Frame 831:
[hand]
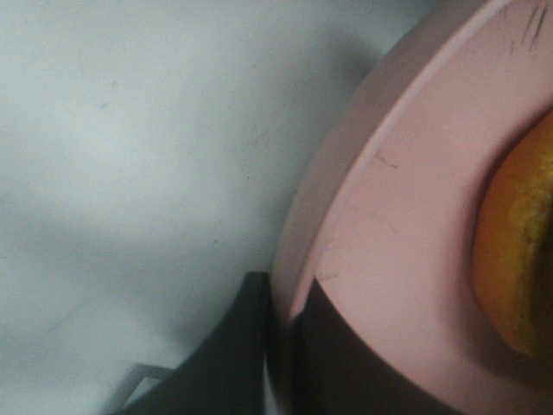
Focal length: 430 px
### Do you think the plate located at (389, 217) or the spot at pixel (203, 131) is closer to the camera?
The plate located at (389, 217) is in front.

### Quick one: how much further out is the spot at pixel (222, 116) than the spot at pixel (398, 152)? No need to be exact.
Something like 4 in.

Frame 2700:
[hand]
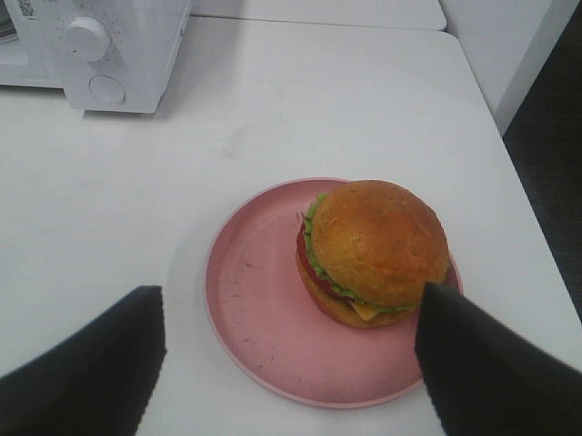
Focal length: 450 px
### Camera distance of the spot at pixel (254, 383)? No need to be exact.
That's 14 in.

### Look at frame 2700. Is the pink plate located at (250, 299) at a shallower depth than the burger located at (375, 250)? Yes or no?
no

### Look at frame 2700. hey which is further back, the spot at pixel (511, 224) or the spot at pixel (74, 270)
The spot at pixel (511, 224) sits farther back.

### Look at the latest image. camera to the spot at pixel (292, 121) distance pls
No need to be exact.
Approximately 21 in.

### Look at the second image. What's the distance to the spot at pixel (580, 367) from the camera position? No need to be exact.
I'd say 14 in.

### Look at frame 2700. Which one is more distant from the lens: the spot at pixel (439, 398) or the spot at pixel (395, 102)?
The spot at pixel (395, 102) sits farther back.

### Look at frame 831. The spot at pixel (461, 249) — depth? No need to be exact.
Somewhere near 6 in.

